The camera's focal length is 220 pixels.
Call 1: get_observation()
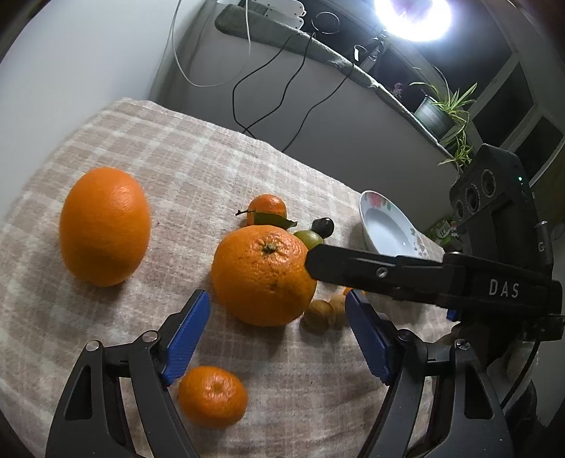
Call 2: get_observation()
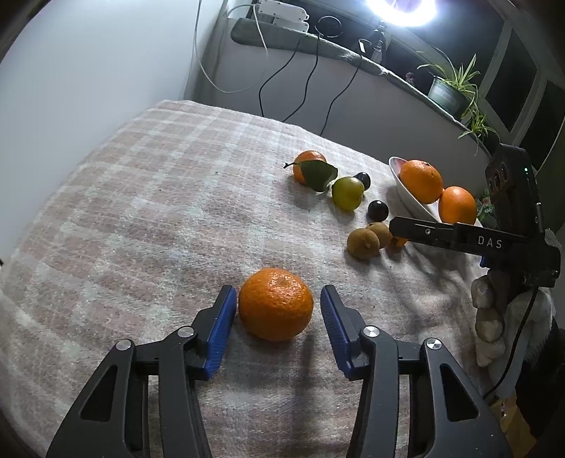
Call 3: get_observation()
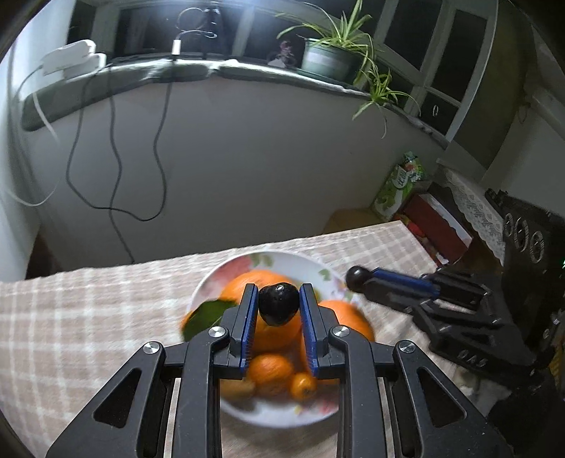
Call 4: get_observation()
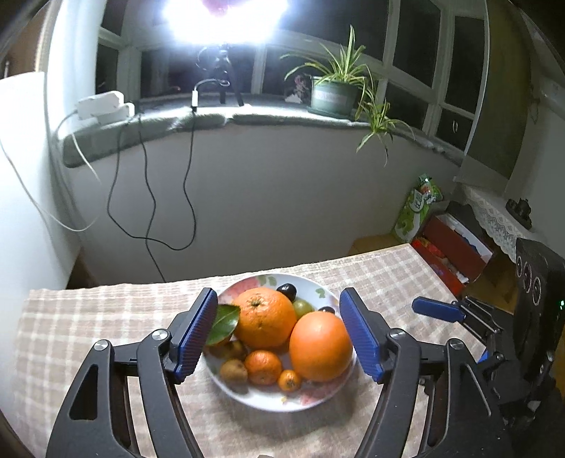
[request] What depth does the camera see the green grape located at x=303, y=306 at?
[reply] Depth: 10.1 inches.
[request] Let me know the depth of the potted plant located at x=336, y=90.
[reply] 20.4 inches, roughly.
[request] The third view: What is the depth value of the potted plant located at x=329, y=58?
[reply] Its depth is about 17.0 inches.
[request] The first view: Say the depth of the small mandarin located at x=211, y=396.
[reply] Approximately 3.3 inches.
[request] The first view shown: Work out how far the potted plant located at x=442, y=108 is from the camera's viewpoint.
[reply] Around 20.2 inches.
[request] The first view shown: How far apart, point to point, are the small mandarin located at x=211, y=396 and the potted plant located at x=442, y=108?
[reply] Roughly 34.8 inches.
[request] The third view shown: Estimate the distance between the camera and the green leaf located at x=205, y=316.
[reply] Its depth is about 5.2 inches.
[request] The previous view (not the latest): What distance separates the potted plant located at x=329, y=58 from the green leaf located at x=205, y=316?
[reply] About 24.1 inches, straight-line.
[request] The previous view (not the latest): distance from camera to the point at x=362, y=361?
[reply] Roughly 2.4 inches.
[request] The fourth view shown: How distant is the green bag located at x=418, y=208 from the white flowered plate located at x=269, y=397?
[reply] Roughly 34.3 inches in a straight line.
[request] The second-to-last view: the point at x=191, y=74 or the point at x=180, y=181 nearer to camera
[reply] The point at x=191, y=74, it seems.
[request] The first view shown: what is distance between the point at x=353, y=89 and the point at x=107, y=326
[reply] 25.4 inches or so.
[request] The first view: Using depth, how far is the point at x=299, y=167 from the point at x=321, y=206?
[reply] Looks like 3.0 inches.
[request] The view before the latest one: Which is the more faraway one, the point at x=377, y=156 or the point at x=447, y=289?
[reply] The point at x=377, y=156, I'd say.
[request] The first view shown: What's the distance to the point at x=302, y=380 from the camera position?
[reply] About 5.4 inches from the camera.
